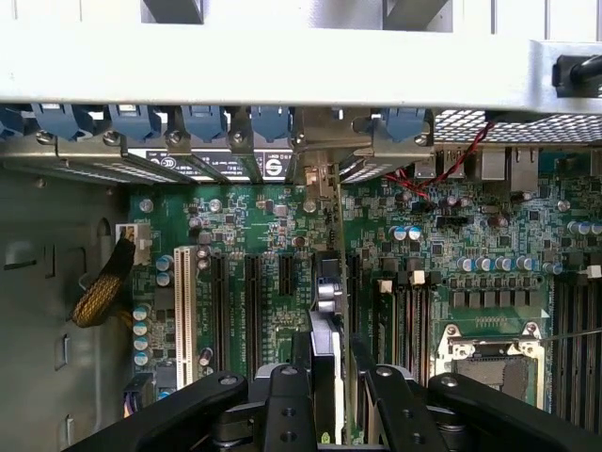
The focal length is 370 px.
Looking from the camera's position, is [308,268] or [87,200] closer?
[87,200]

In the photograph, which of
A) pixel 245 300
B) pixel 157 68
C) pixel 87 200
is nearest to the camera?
pixel 157 68

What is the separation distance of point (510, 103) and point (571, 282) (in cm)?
21.1

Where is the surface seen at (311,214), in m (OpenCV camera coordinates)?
(0.007, -0.010, 0.233)

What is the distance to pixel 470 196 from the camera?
23.8 cm

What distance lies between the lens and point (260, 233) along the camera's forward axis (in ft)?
0.756

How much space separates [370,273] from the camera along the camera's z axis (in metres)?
0.236

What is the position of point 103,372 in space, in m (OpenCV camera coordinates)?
(-0.109, 0.079, 0.204)

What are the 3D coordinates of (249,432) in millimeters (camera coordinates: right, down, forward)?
(-13, 54, 98)

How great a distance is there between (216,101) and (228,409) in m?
0.078

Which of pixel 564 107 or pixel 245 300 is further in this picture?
pixel 245 300

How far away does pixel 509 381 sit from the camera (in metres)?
0.243

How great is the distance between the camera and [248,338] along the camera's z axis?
0.231 metres

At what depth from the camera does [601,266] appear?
22.8cm

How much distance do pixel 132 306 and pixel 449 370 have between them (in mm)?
206

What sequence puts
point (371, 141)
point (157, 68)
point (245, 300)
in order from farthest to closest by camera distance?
1. point (245, 300)
2. point (371, 141)
3. point (157, 68)

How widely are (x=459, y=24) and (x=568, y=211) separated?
148 millimetres

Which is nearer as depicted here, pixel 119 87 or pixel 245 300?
pixel 119 87

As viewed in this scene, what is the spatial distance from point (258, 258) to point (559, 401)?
0.225 meters

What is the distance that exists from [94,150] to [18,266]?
0.061 meters

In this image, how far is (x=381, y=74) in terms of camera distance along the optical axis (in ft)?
0.264

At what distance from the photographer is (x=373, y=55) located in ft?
0.262

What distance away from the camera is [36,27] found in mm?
74
